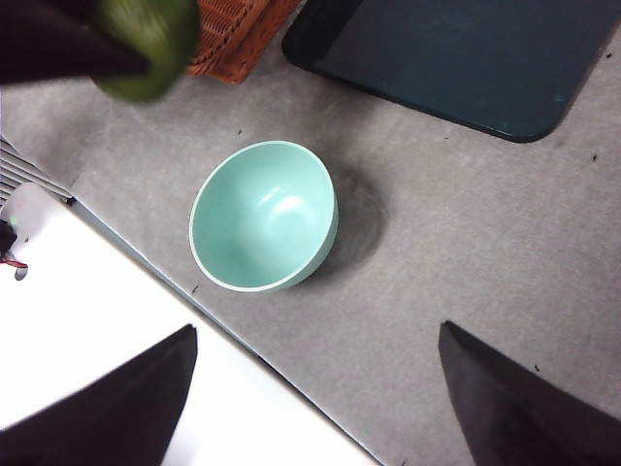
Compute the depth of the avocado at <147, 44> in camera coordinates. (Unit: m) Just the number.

0.178

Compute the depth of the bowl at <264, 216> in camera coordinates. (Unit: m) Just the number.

0.380

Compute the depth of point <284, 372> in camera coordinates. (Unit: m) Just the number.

0.336

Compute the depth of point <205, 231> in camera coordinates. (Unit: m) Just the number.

0.347

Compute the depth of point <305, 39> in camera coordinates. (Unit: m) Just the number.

0.435

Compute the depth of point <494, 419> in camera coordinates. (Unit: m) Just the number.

0.092

